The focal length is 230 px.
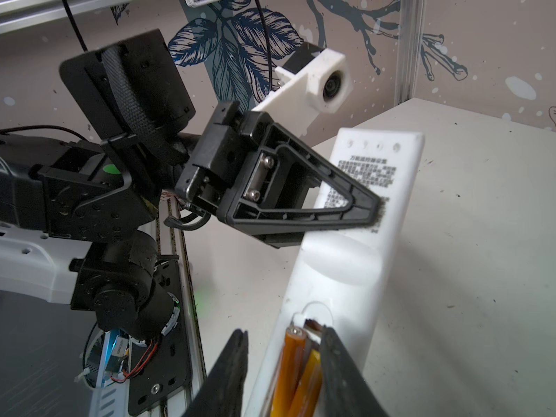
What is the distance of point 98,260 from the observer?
239 millimetres

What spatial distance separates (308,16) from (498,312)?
23.71 inches

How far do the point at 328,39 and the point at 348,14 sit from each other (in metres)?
0.07

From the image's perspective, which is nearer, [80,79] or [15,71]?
[80,79]

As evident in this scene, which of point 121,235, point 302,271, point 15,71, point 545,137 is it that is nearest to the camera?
point 302,271

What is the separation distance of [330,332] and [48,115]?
578 millimetres

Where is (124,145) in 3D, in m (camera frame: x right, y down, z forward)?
(-0.115, -0.045, 0.178)

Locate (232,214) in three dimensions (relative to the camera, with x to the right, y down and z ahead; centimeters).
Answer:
(-2.6, 0.3, 13.5)

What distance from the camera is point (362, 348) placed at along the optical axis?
0.11 meters

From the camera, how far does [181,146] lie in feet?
0.60

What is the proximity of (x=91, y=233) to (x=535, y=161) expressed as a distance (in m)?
0.63

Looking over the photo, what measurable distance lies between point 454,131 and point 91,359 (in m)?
0.75

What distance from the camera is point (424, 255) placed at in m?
0.32

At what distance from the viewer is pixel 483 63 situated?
514 mm

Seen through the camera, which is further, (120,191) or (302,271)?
(120,191)

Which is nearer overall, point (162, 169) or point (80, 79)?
point (80, 79)

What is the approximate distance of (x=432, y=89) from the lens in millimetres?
642

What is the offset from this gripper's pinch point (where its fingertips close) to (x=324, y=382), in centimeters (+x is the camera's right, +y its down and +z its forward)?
(1.6, 1.1, -0.9)

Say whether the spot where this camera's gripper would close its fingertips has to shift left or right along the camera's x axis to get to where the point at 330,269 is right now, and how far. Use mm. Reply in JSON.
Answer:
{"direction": "right", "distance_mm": 26}

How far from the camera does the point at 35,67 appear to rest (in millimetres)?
390

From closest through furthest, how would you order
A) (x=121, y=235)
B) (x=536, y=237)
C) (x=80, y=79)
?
1. (x=80, y=79)
2. (x=121, y=235)
3. (x=536, y=237)

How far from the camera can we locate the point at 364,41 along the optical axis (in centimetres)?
59.5

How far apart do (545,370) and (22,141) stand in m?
0.49

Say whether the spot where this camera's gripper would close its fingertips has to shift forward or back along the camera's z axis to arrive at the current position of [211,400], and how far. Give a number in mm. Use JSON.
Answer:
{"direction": "back", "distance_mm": 34}

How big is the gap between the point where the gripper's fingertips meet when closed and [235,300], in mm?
271

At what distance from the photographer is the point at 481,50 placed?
510mm

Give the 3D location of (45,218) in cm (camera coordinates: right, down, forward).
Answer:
(-17.7, 0.7, 18.3)
